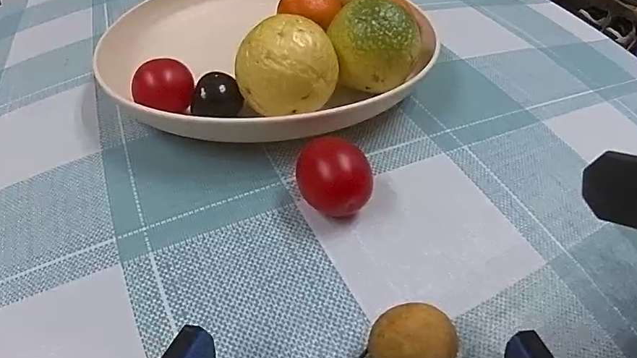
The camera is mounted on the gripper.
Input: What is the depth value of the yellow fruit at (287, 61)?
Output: The depth of the yellow fruit at (287, 61) is 175 millimeters.
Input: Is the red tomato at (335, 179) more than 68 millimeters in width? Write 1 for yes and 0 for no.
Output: 0
